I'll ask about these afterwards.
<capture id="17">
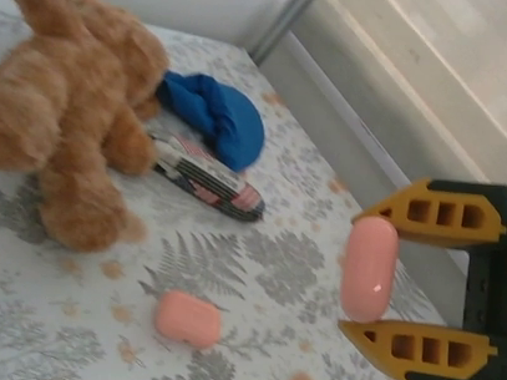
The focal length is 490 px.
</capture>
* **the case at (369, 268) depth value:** 19.4 centimeters.
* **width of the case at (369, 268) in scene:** 2.2 centimeters.
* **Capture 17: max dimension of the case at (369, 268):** 4.3 centimeters.
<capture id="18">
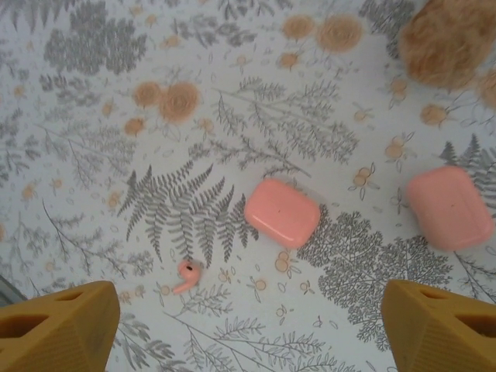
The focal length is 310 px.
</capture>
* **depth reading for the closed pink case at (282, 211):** 24.6 centimeters.
